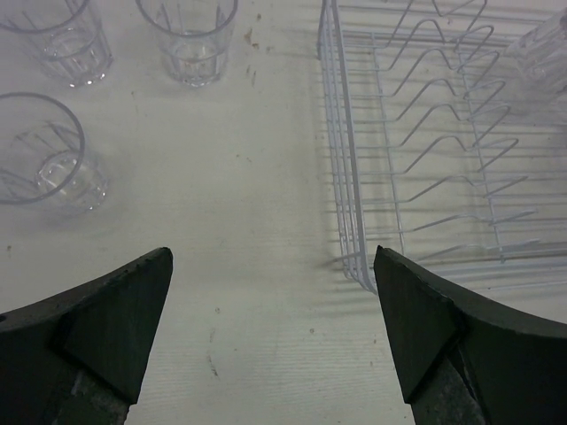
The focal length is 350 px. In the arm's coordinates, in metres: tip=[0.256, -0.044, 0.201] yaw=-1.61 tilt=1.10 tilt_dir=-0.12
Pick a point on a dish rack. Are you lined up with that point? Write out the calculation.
Dish rack: at (452, 181)
Going straight down, the gripper lands at: (246, 290)
Offset right in the image ~ 0.228 m
Offset up in the image ~ 0.122 m
Image right, in the arm's axes = (cos(yaw), sin(yaw)) = (cos(-1.61), sin(-1.61)) = (-0.039, -0.999)
Image up, in the arm's axes = (-sin(yaw), cos(yaw)) = (0.999, -0.039)
Move = offset right * image right + offset up * image up = 0.228 * (-0.039, -0.999) + 0.122 * (0.999, -0.039) = (0.113, -0.233) m
Target = tip + move = (0.256, -0.044) + (0.113, -0.233) = (0.369, -0.277) m
Distance to move = sqrt(0.113**2 + (-0.233)**2) = 0.259 m
Lined up (within 0.02 m)? 0.259 >= 0.02, so no
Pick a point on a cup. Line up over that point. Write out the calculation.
Cup: at (204, 50)
Going straight down, the gripper lands at: (246, 290)
Offset right in the image ~ -0.049 m
Offset up in the image ~ 0.210 m
Image right, in the arm's axes = (cos(yaw), sin(yaw)) = (cos(-1.61), sin(-1.61)) = (-0.039, -0.999)
Image up, in the arm's axes = (-sin(yaw), cos(yaw)) = (0.999, -0.039)
Move = offset right * image right + offset up * image up = -0.049 * (-0.039, -0.999) + 0.210 * (0.999, -0.039) = (0.212, 0.041) m
Target = tip + move = (0.256, -0.044) + (0.212, 0.041) = (0.468, -0.003) m
Distance to move = sqrt(0.212**2 + 0.041**2) = 0.216 m
Already lined up (within 0.02 m)? 0.216 >= 0.02, so no
